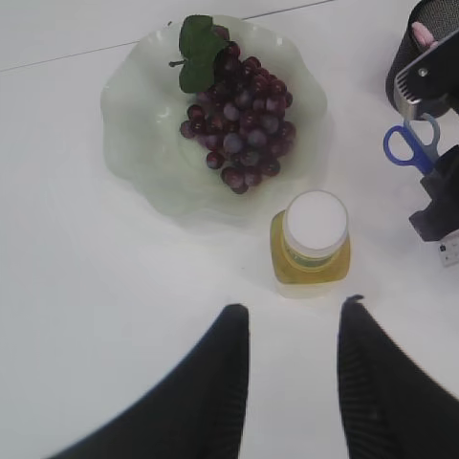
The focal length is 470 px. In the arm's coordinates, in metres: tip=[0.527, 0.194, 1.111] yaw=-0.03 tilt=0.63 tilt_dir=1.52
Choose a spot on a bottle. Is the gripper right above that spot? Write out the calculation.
Bottle: pixel (311, 240)
Where the gripper would land: (283, 337)
Error right in the picture ~ 0.014 m
Error up in the picture ~ 0.056 m
Picture right, in the arm's axes = (cos(yaw), sin(yaw)) = (cos(-0.03), sin(-0.03)) = (1.000, -0.030)
Picture up, in the arm's axes = (-sin(yaw), cos(yaw)) = (0.030, 1.000)
Move = error right * picture right + error up * picture up = 0.014 * (1.000, -0.030) + 0.056 * (0.030, 1.000) = (0.016, 0.056) m
New position = tip + move = (0.527, 0.194) + (0.016, 0.056) = (0.543, 0.250) m
Length of the move = sqrt(0.016**2 + 0.056**2) = 0.058 m
Lined up (within 0.02 m)? 0.058 >= 0.02, so no
